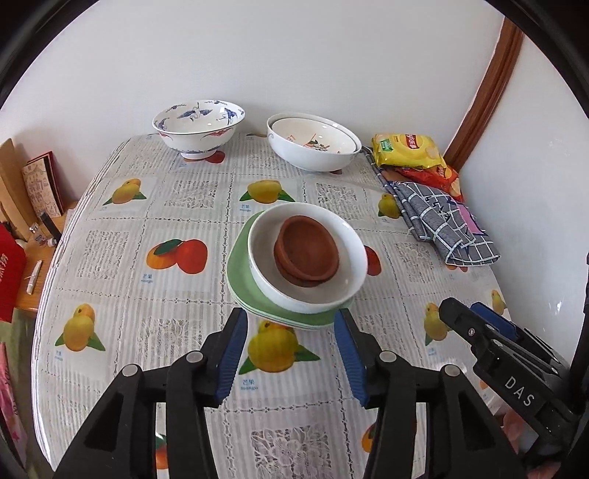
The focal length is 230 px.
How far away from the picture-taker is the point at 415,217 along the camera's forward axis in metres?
0.375

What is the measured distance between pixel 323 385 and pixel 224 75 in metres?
0.582

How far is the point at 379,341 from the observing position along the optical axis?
0.829 feet

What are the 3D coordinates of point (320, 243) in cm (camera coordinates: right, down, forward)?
(3.2, -1.4, 24.3)

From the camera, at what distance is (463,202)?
449 mm

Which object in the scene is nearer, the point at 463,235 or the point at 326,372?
the point at 326,372

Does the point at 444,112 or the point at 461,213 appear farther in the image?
the point at 444,112

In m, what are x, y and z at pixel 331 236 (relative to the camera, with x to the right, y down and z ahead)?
(0.046, -0.023, 0.250)

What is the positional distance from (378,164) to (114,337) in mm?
582

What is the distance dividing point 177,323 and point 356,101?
594 millimetres

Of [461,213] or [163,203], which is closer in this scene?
[163,203]

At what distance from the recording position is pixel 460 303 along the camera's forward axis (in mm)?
123

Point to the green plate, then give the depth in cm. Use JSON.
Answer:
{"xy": [241, 284], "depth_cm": 21.6}

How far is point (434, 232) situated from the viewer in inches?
13.41

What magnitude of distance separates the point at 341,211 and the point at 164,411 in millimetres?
379

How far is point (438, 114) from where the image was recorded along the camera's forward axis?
472mm

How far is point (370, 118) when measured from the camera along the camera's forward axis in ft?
1.624

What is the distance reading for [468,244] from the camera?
37.0 centimetres
